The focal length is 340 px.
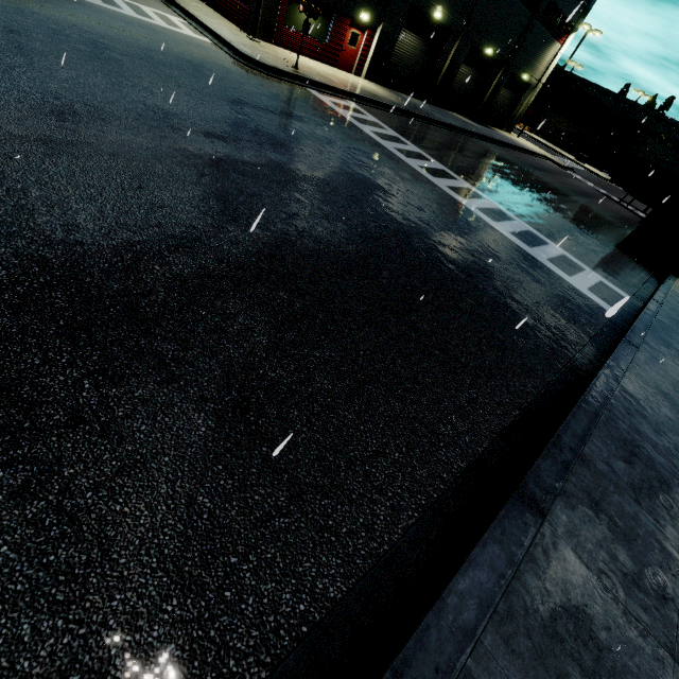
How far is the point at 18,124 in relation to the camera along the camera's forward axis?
16.1 ft

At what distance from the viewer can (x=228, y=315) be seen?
3877 millimetres

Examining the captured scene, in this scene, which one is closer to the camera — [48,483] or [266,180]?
[48,483]

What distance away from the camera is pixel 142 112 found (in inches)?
266

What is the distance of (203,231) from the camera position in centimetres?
479

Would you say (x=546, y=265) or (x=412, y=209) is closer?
(x=412, y=209)

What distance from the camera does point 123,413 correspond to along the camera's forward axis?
2.73m

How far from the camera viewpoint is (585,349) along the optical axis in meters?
6.64

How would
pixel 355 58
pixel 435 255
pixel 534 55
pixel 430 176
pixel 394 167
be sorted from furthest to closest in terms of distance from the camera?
1. pixel 534 55
2. pixel 355 58
3. pixel 430 176
4. pixel 394 167
5. pixel 435 255

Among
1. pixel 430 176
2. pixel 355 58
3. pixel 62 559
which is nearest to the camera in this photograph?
pixel 62 559

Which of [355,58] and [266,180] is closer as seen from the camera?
[266,180]

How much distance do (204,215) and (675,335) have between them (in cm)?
1147

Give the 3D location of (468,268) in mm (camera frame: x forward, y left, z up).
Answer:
(7445, -2827, 1547)

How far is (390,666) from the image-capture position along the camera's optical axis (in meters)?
2.03

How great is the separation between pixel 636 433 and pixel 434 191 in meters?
8.56

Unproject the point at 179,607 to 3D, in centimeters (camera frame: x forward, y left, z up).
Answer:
(208, 98, -164)

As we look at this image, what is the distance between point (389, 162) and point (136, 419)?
11143 mm

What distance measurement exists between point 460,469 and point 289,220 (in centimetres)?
473

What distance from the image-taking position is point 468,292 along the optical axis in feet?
21.8

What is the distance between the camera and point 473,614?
2.39 meters

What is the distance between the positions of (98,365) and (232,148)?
6.09 m

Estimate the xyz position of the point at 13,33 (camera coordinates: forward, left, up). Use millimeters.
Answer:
(7098, 6820, 6399)

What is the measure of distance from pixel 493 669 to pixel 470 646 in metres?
0.20
